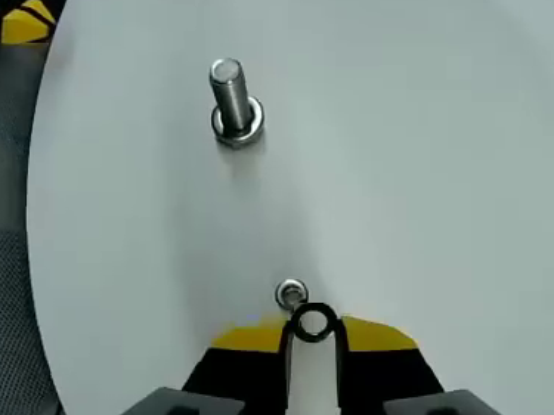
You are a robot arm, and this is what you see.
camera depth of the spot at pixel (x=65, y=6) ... 0.28 m
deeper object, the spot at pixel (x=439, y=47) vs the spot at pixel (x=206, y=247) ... the spot at pixel (x=439, y=47)
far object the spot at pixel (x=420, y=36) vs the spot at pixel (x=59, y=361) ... the spot at pixel (x=420, y=36)
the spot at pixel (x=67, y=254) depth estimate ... 0.20 m
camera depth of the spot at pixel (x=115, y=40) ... 0.25 m
